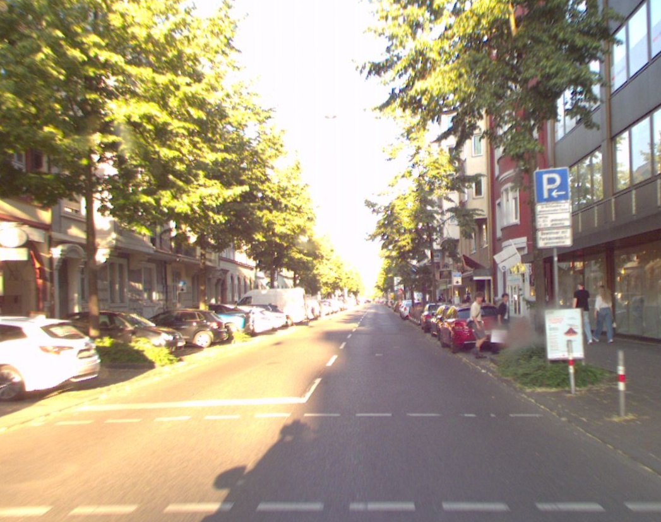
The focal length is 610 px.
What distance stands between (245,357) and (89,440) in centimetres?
1132

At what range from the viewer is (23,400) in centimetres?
1070

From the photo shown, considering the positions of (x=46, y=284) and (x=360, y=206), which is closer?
(x=46, y=284)

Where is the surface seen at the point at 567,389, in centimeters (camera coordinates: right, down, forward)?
(398, 211, 987)

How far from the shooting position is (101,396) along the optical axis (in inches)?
448

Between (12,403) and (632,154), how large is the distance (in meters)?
16.8

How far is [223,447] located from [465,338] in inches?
497

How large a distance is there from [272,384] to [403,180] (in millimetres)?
27144

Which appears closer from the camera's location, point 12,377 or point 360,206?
point 12,377

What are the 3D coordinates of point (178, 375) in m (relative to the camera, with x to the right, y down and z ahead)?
(-3.47, 2.66, 14.27)

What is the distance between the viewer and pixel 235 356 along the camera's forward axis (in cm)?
1916

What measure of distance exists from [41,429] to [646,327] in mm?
15179

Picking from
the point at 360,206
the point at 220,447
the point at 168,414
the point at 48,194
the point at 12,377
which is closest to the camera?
the point at 220,447

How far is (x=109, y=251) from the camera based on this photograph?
91.5 feet

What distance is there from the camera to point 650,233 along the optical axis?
1433 cm

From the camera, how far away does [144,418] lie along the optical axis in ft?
28.6

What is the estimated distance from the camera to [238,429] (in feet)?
24.5

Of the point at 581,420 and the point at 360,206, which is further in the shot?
the point at 360,206

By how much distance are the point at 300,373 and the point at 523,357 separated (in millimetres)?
4789

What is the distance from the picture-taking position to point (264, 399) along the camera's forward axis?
9.88m

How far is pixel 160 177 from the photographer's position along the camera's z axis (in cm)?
1841

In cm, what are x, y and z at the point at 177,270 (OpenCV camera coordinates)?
(-938, 67, 3871)

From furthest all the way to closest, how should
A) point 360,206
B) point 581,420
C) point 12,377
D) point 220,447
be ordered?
point 360,206
point 12,377
point 581,420
point 220,447
